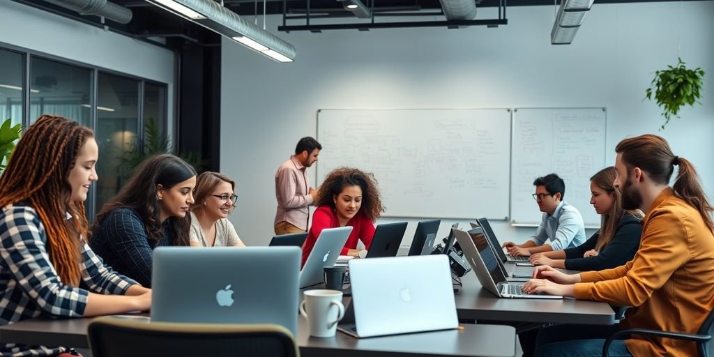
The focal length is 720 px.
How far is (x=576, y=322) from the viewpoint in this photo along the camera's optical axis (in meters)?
2.37

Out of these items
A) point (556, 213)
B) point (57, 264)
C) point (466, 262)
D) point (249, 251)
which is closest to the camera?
point (249, 251)

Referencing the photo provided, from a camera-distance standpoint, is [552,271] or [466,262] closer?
[552,271]

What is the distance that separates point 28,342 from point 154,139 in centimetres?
558

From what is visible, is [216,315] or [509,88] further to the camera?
[509,88]

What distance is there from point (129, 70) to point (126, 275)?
15.8 ft

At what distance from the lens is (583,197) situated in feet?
22.0

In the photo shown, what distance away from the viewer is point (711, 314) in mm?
2430

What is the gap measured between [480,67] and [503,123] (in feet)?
1.94

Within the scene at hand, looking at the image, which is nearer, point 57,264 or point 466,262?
point 57,264

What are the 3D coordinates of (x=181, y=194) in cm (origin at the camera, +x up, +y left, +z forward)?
(-7, 73, 301)

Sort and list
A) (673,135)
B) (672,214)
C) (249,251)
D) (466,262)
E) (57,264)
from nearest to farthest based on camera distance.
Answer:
(249,251) → (57,264) → (672,214) → (466,262) → (673,135)

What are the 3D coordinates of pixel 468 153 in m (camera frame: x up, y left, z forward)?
(0.25, -1.08, 6.93)

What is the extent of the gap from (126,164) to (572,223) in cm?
437

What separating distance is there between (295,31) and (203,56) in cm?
146

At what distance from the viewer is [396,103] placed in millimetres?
7137

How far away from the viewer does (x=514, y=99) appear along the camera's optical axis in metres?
6.88

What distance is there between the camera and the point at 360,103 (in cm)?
720

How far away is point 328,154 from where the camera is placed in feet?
23.7

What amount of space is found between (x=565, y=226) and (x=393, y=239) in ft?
5.97

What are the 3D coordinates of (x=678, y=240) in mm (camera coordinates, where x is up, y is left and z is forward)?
(-214, -1102, 2467)

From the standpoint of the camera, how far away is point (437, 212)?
700 centimetres

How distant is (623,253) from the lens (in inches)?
131
